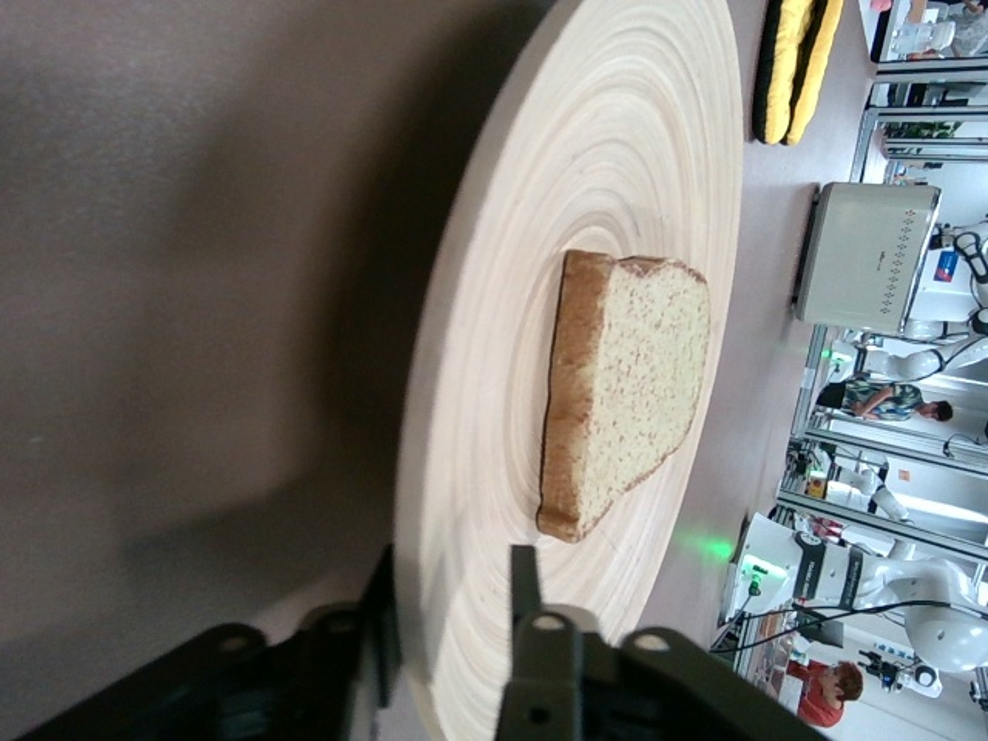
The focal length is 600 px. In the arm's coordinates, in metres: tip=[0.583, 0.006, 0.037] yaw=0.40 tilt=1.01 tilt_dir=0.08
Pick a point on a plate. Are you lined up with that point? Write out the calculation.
Plate: pixel (618, 155)
Spot straight below the gripper: (453, 599)
Offset right in the image ~ 0.124 m
Offset up in the image ~ 0.115 m
Image right, in the arm's axes = (cos(yaw), sin(yaw)) = (cos(0.40), sin(0.40)) = (0.921, 0.389)
Image up, in the arm's axes = (-sin(yaw), cos(yaw)) = (-0.389, 0.921)
Move = offset right * image right + offset up * image up = 0.124 * (0.921, 0.389) + 0.115 * (-0.389, 0.921) = (0.069, 0.154) m
Goal = tip + move = (0.583, 0.006) + (0.069, 0.154) = (0.652, 0.160) m
Distance to move = sqrt(0.069**2 + 0.154**2) = 0.169 m
Lined up (within 0.02 m)? 0.169 >= 0.02, so no
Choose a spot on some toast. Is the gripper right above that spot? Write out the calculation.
Toast: pixel (633, 386)
Spot straight below the gripper: (453, 599)
Offset right in the image ~ 0.142 m
Offset up in the image ~ 0.015 m
Image right, in the arm's axes = (cos(yaw), sin(yaw)) = (cos(0.40), sin(0.40)) = (0.921, 0.389)
Image up, in the arm's axes = (-sin(yaw), cos(yaw)) = (-0.389, 0.921)
Move = offset right * image right + offset up * image up = 0.142 * (0.921, 0.389) + 0.015 * (-0.389, 0.921) = (0.125, 0.069) m
Goal = tip + move = (0.583, 0.006) + (0.125, 0.069) = (0.708, 0.075) m
Distance to move = sqrt(0.125**2 + 0.069**2) = 0.143 m
Lined up (within 0.02 m)? 0.143 >= 0.02, so no
